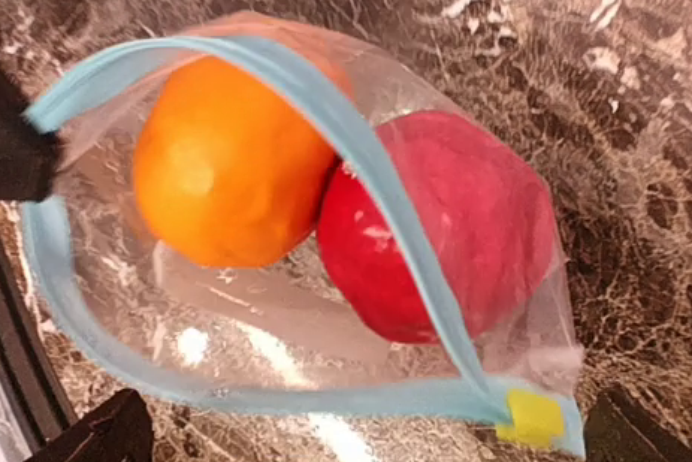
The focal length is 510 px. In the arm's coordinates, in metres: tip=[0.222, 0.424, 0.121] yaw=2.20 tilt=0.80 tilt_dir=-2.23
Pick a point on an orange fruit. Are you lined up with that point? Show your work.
Orange fruit: at (229, 166)
Where the gripper would land if lowered straight down: (446, 377)
Error right in the picture ≈ -0.039 m
Error up in the picture ≈ 0.060 m
Picture right, in the arm's axes = (cos(yaw), sin(yaw)) = (cos(2.20), sin(2.20)) = (-0.589, 0.808)
Picture up, in the arm's axes = (-sin(yaw), cos(yaw)) = (-0.808, -0.589)
Move = error right * picture right + error up * picture up = -0.039 * (-0.589, 0.808) + 0.060 * (-0.808, -0.589) = (-0.026, -0.067) m
Target = tip + move = (0.222, 0.424) + (-0.026, -0.067) = (0.196, 0.357) m
Length of the move = sqrt((-0.026)^2 + (-0.067)^2) = 0.072 m
Lined up (within 0.02 m)? 0.072 >= 0.02, so no
